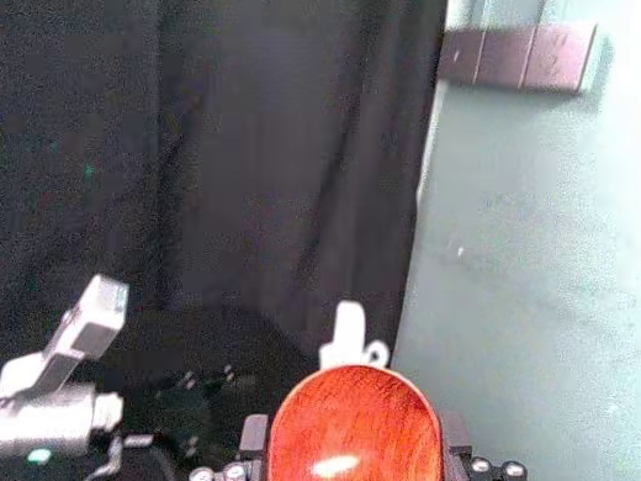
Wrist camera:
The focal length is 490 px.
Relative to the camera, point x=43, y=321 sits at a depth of 762 mm.
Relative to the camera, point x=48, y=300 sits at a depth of 758 mm.
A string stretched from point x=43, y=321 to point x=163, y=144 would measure 339 mm.
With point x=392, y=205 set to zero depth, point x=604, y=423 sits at -233 mm.
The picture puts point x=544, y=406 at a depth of 797 mm.
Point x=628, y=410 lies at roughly 696 mm from the camera.
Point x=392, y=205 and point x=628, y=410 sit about 511 mm from each other.
